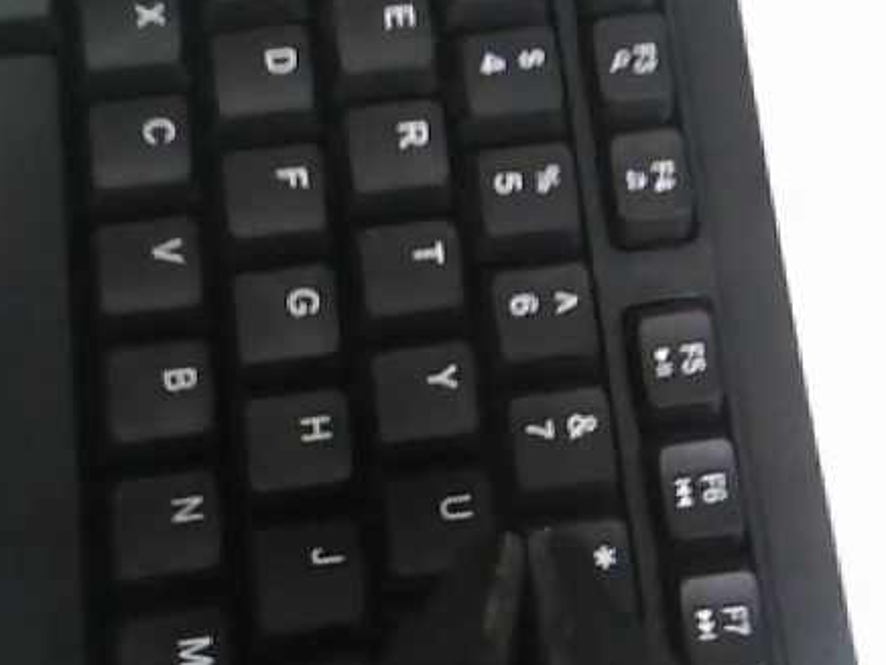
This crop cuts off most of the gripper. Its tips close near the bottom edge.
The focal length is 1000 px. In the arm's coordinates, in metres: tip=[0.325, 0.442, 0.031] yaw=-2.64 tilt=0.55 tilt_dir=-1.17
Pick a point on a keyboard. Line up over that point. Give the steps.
Keyboard: at (356, 259)
Spot straight below the gripper: (509, 643)
Offset right in the image ~ -0.024 m
Offset up in the image ~ 0.056 m
Image right, in the arm's axes = (cos(yaw), sin(yaw)) = (cos(-2.64), sin(-2.64)) = (-0.877, -0.481)
Image up, in the arm's axes = (-sin(yaw), cos(yaw)) = (0.481, -0.877)
Move = offset right * image right + offset up * image up = -0.024 * (-0.877, -0.481) + 0.056 * (0.481, -0.877) = (0.048, -0.038) m
Target = tip + move = (0.325, 0.442) + (0.048, -0.038) = (0.373, 0.404) m
Length of the move = sqrt(0.048**2 + (-0.038)**2) = 0.061 m
Lined up before the move (within 0.02 m)? 0.061 >= 0.02, so no
